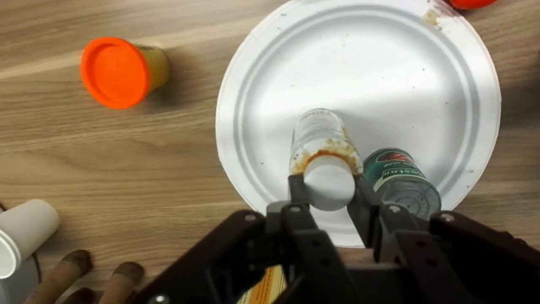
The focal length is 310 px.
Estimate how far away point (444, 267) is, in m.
0.09
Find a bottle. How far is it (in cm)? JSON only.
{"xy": [317, 133], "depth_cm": 18.3}
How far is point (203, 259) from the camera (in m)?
0.10
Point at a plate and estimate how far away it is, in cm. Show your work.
Pixel: (363, 76)
Edge pixels: (216, 108), (500, 101)
Span in the image = √((500 - 216)² + (108 - 101)²) = 284 px
Physical span ≈ 21.2 cm
Distance = focal length · physical span / span in the image = 310 · 21.2 / 284 = 23.1 cm
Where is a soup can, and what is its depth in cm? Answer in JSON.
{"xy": [403, 181], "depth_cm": 20.6}
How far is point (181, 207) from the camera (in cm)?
32.5
